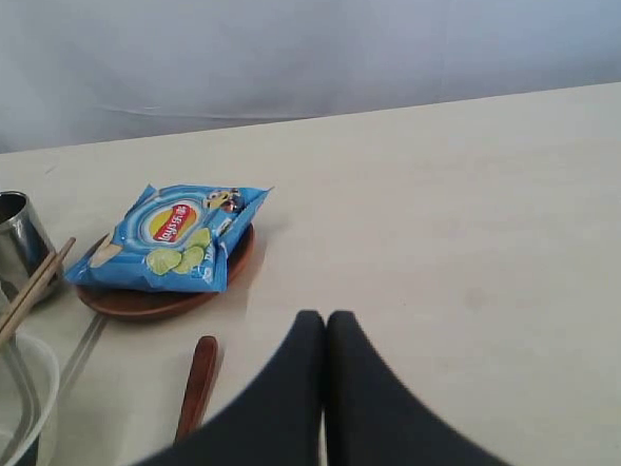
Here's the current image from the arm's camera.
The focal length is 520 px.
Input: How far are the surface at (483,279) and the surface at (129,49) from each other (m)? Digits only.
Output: 0.773
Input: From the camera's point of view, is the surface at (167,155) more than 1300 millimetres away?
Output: No.
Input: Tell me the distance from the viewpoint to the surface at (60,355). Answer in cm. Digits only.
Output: 38.4
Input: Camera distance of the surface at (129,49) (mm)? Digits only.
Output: 908
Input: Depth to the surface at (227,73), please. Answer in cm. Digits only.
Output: 93.5
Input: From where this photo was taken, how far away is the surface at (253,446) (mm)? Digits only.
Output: 64
